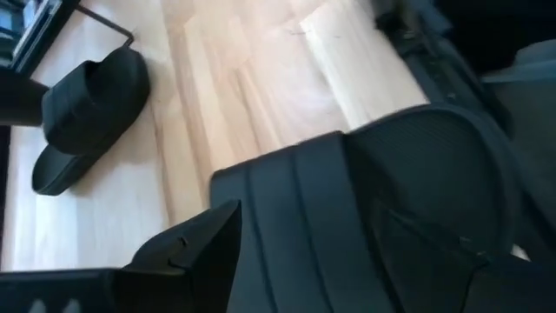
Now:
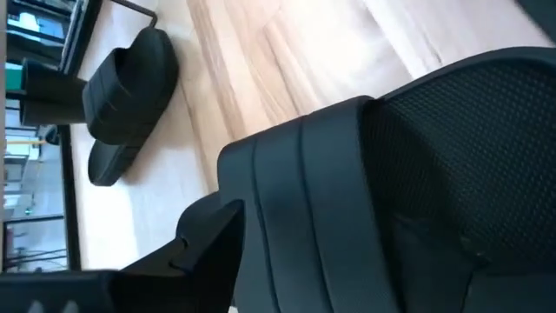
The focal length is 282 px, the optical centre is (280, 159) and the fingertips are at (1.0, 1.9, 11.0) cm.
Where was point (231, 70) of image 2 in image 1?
[202, 100]
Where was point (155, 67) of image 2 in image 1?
[126, 85]
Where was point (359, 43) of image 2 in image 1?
[313, 97]
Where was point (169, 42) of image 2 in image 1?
[144, 63]
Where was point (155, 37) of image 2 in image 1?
[130, 57]
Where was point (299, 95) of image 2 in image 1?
[261, 131]
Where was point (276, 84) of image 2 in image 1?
[242, 119]
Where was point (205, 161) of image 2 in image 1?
[166, 178]
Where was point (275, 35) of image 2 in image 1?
[245, 77]
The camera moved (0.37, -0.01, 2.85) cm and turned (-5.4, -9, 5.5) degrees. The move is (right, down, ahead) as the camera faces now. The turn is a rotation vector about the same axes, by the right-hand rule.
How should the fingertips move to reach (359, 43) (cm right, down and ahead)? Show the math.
In image 1: (313, 97)
Lens distortion: small
With the camera's turn undone = (313, 97) rotated by (5.4, 9, -5.5) degrees = (353, 61)
Parallax in y = 61 − 43 = 18 px
Pixels from centre = 61 − 159 = -98 px
Depth = (focal length × move down − pixels from centre × move ahead) / parallax = (282 × (-0.01) − (-98) × 2.85) / 18 = (-2.82 − (-279.3)) / 18 = 276.48 / 18 = 15.4 cm
Right of the camera = (x − centre x) × depth / focal length = (359 − 280) × 15.4 / 282 = 4.3 cm
Down from the camera = (y − centre y) × depth / focal length = (43 − 159) × 15.4 / 282 = -6.3 cm
Offset = (right, down, depth) − fingertips = (4.3, -6.3, 15.4) − (1.0, 1.9, 11.0) = (3.3, -8.2, 4.4) cm
Would closing now pinch that exact spot? no
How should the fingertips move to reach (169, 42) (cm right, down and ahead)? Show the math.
In image 1: (144, 63)
Lens distortion: small
With the camera's turn undone = (144, 63) rotated by (5.4, 9, -5.5) degrees = (182, 51)
Parallax in x = 182 − 169 = 13 px
Pixels from centre = 182 − 280 = -98 px
Depth = (focal length × move right − pixels from centre × move ahead) / parallax = (282 × 0.37 − (-98) × 2.85) / 13 = (104.34 − (-279.3)) / 13 = 383.64 / 13 = 29.5 cm
Right of the camera ≈ -11.7 cm
Down from the camera ≈ -12.4 cm
Offset = (right, down, depth) − fingertips = (-11.7, -12.4, 29.5) − (1.0, 1.9, 11.0) = (-12.7, -14.3, 18.5) cm
Would closing now pinch that exact spot? no
